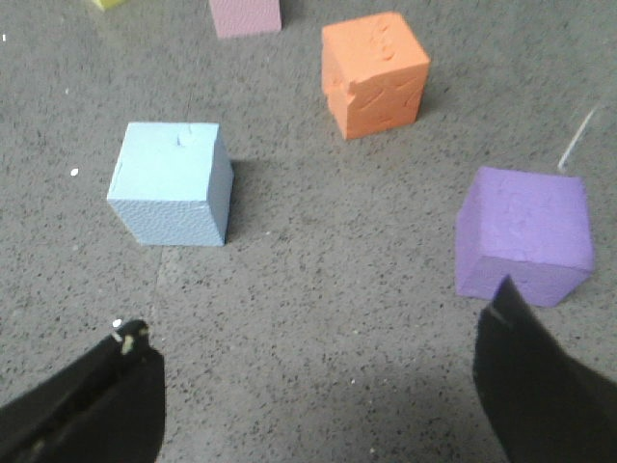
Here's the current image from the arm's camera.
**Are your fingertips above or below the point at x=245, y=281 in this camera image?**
below

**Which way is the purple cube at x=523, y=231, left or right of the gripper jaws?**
right

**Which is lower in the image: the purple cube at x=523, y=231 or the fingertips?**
the fingertips

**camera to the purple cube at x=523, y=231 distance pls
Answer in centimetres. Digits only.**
26

